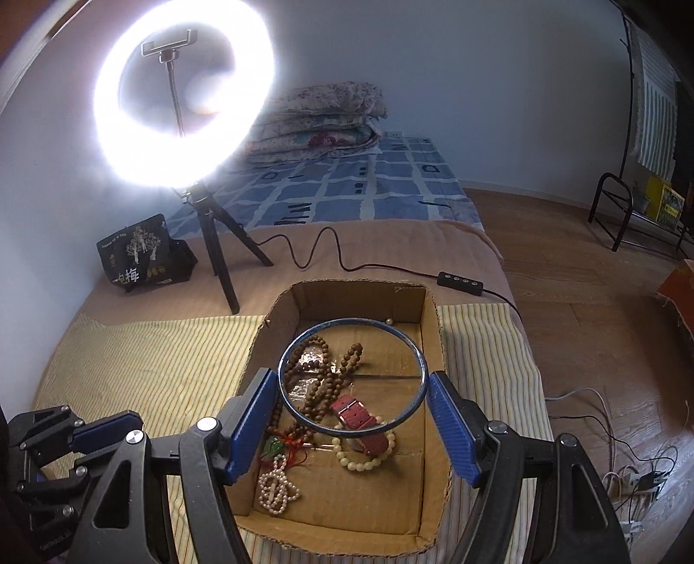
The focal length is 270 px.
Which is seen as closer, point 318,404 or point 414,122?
point 318,404

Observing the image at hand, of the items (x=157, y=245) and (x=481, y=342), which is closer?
(x=481, y=342)

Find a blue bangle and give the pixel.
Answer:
[351,432]

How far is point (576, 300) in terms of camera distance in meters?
0.721

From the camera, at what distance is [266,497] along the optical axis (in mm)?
186

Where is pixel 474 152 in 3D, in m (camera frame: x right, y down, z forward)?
(0.735, -0.871, 1.264)

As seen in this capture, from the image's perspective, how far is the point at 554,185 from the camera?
123.7 cm

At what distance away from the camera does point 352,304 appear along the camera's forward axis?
1.036 ft

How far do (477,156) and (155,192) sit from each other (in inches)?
63.89

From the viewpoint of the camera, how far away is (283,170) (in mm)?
915

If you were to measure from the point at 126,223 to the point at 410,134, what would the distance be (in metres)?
1.422

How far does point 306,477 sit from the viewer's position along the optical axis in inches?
8.07

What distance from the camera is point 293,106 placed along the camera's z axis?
31.49 inches

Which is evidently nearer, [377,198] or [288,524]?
[288,524]

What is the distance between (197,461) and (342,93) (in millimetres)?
1064

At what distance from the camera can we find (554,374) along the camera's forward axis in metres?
0.554

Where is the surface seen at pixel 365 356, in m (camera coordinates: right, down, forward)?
(0.019, 0.061, 0.293)

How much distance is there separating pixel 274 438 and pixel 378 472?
102 millimetres
